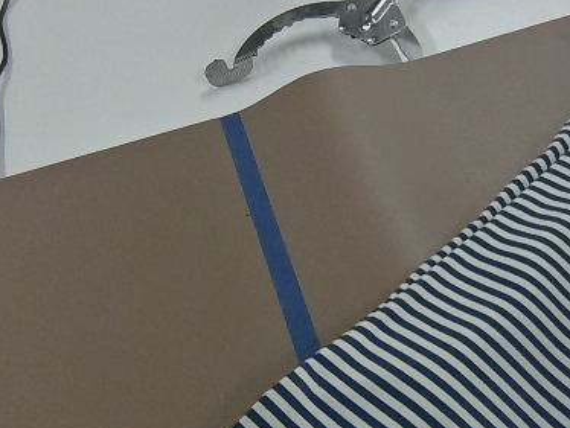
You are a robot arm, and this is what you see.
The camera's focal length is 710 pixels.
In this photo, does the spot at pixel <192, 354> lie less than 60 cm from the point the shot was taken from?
yes

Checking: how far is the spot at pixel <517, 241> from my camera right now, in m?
around 0.285 m

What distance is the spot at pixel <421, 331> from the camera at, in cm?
around 26.8 cm

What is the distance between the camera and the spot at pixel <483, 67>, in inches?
around 13.9 in

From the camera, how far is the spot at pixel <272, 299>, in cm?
around 29.5 cm

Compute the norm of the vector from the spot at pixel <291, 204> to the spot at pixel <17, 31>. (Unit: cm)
around 36.5 cm

